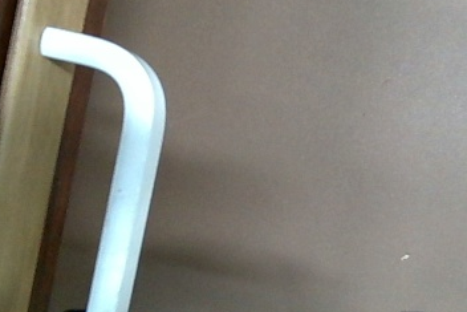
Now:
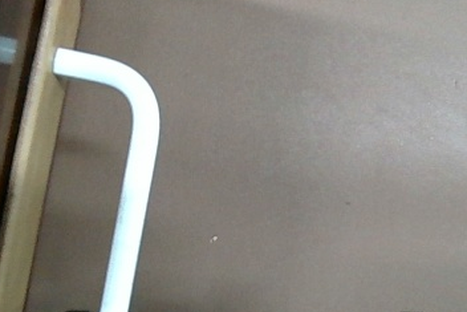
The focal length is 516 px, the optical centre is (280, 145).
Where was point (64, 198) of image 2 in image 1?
[257, 203]
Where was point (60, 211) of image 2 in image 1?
[252, 216]
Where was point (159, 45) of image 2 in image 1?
[359, 50]
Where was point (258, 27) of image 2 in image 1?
[466, 31]
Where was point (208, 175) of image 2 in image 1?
[404, 190]
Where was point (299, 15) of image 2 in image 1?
out of view
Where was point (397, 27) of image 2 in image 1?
out of view
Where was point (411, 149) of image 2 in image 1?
out of view
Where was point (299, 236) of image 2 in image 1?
out of view
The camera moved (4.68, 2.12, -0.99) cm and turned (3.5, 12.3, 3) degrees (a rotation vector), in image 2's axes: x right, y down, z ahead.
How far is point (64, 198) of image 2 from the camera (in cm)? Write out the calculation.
In image 1: (257, 203)
Lens distortion: small
Without the rotation = (257, 203) rotated by (-3.5, -12.3, -3) degrees = (147, 242)
Shift in x = 147 - 64 = 83 px
Pixels from centre = 147 - 280 = -133 px
Depth = (focal length * move right - pixels from centre * move ahead) / shift = (516 * 4.68 - (-133) * (-0.99)) / 83 = (2414.88 - 131.67) / 83 = 2283.21 / 83 = 27.5 cm
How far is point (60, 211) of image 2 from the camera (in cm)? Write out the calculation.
In image 1: (252, 216)
Lens distortion: small
Without the rotation = (252, 216) rotated by (-3.5, -12.3, -3) degrees = (142, 256)
Shift in x = 142 - 60 = 82 px
Pixels from centre = 142 - 280 = -138 px
Depth = (focal length * move right - pixels from centre * move ahead) / shift = (516 * 4.68 - (-138) * (-0.99)) / 82 = (2414.88 - 136.62) / 82 = 2278.26 / 82 = 27.8 cm
